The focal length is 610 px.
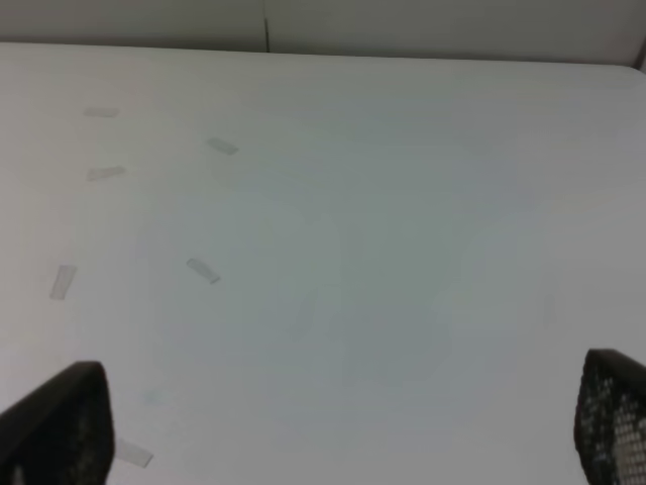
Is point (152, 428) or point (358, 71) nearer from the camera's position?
point (152, 428)

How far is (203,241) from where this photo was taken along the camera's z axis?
438 millimetres

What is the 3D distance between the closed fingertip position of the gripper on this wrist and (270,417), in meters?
0.239

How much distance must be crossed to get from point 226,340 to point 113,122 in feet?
0.852

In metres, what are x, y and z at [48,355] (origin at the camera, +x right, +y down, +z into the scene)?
(-0.163, 0.065, 0.369)

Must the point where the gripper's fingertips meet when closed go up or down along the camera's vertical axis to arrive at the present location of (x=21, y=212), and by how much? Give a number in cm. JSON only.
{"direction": "up", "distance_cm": 5.5}

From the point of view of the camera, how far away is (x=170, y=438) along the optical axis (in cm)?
33.4

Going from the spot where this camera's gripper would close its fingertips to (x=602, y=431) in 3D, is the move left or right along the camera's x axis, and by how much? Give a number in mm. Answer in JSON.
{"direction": "right", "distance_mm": 46}

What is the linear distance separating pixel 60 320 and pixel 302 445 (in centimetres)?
17.3

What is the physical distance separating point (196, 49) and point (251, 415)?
46.7 cm

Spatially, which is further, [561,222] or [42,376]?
[561,222]

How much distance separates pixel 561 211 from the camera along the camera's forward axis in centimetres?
47.7

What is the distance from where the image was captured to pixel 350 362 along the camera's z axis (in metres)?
0.374

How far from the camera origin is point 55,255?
42.3cm

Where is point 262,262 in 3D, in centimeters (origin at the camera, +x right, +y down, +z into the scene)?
(-4.1, 1.1, 42.8)

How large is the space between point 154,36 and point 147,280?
1.215 ft

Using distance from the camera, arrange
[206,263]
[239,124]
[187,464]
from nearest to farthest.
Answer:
[187,464] → [206,263] → [239,124]

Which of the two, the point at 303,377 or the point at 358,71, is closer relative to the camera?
the point at 303,377

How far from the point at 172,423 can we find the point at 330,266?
152mm

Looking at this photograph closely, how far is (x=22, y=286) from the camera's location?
1.321ft

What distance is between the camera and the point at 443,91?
1.967ft

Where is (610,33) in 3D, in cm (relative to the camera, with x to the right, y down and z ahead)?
(29.6, -21.7, 62.9)

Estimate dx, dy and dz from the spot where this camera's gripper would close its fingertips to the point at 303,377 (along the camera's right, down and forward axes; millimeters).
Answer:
(-15, 48, 245)

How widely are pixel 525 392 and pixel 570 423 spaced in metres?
0.029

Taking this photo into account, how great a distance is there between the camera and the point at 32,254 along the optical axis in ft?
1.390

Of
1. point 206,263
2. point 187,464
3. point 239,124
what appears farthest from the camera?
point 239,124

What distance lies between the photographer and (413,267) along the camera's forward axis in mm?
430
